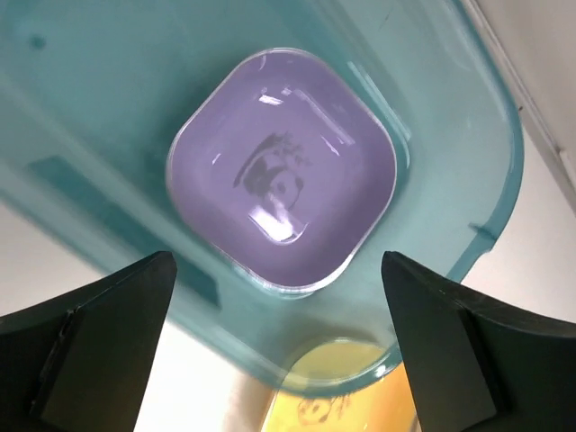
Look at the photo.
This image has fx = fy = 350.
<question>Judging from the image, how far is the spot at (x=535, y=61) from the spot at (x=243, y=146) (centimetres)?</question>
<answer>30.1 cm</answer>
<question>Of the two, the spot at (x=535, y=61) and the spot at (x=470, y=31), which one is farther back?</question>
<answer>The spot at (x=535, y=61)</answer>
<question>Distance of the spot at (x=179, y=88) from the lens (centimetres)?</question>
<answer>24.5 cm</answer>
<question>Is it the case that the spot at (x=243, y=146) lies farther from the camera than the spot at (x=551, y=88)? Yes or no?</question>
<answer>No</answer>
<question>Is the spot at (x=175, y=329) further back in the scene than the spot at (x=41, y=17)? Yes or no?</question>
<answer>Yes</answer>
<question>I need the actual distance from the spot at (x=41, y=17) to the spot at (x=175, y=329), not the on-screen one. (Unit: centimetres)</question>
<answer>22.3 cm</answer>
